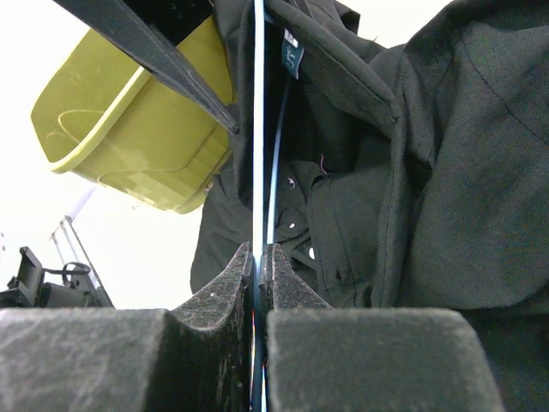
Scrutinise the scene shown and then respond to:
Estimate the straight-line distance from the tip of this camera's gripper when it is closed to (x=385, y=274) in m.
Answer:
0.062

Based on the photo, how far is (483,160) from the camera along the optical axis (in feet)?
0.460

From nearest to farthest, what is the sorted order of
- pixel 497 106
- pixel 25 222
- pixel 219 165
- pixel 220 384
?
1. pixel 220 384
2. pixel 497 106
3. pixel 219 165
4. pixel 25 222

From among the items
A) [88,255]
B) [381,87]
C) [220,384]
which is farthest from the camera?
[88,255]

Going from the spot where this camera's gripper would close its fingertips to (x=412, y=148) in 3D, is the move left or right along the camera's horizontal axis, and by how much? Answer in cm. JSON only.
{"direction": "right", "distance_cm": 7.2}

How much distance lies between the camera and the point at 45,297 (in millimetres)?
452

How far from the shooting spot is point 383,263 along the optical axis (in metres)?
0.164

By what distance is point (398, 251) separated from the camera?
0.159 meters

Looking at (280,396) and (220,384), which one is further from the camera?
(220,384)

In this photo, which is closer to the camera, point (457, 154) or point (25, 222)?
point (457, 154)

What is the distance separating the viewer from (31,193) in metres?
0.661

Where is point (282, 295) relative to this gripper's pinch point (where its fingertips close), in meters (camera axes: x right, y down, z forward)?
(0.008, 0.004, -0.062)

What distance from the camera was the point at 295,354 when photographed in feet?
0.103

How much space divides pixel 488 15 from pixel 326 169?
0.415 feet

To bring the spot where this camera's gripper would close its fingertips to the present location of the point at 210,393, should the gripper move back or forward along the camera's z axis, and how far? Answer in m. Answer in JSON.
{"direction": "back", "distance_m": 0.094}

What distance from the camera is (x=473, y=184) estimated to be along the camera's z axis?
14.2cm

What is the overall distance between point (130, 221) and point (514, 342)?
1.725 ft

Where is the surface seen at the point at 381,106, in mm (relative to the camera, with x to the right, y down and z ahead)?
(51, -49, 163)

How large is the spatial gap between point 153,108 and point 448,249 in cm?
31.3

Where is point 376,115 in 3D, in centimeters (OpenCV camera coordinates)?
(5.0, -4.6, 16.9)

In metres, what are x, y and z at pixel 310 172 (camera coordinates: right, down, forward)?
(0.025, -0.025, 0.249)

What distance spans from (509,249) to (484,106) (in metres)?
0.060

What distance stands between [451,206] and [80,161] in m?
0.336

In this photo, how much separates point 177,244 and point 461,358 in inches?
17.77

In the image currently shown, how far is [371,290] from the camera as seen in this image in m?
0.205

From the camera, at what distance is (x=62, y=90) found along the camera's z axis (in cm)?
60.1

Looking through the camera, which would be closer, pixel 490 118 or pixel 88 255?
pixel 490 118
